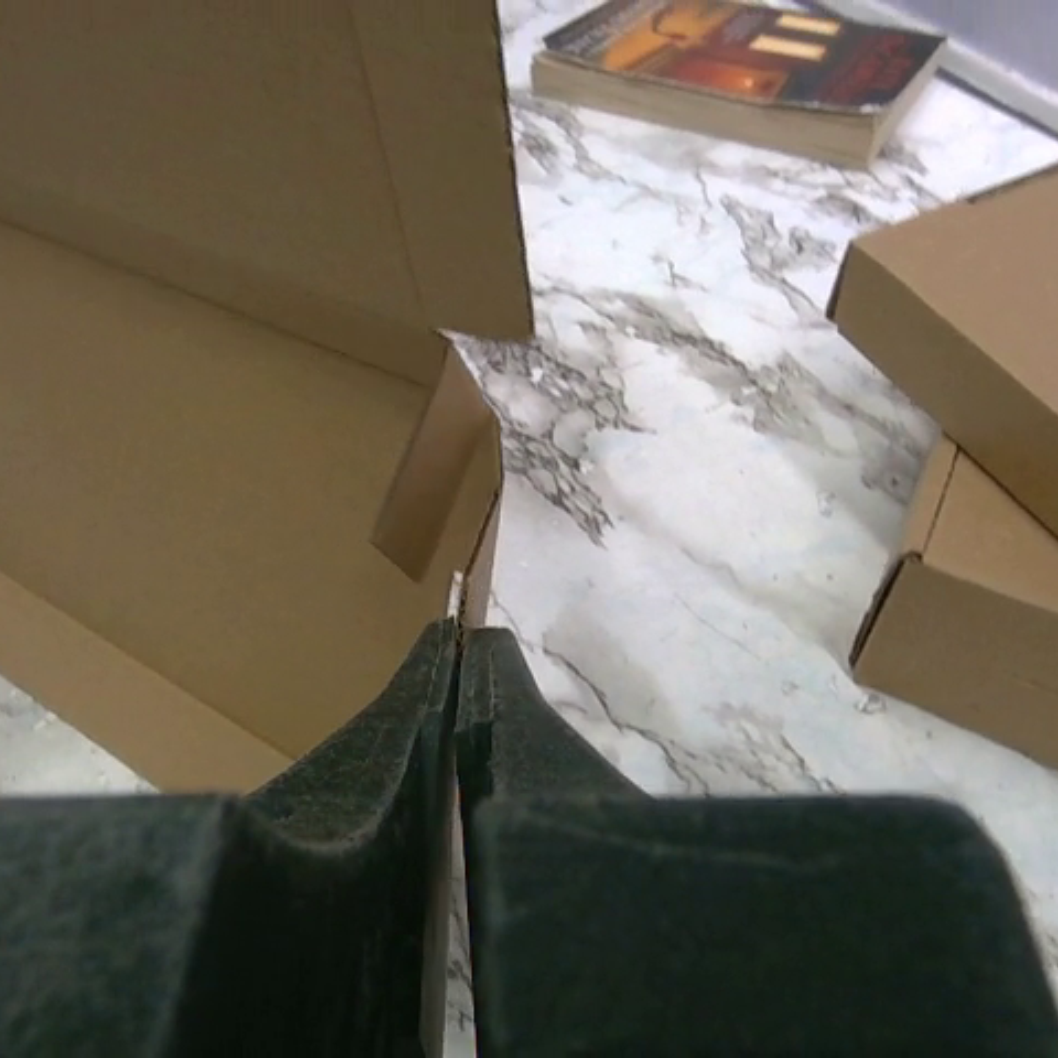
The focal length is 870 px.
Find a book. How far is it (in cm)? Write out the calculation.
Location: (816, 87)
Opposite edges: (547, 37), (909, 103)
Size in pixels = √((909 − 547)² + (103 − 37)²) = 368 px
Physical size ≈ 20.4 cm
Distance = focal length × physical size ÷ size in pixels = 870 × 20.4 ÷ 368 = 48.2 cm
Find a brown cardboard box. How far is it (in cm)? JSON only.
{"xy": [175, 347], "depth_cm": 21.4}
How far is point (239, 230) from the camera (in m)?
0.152
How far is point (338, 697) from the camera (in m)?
0.227
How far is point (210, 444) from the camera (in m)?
0.217
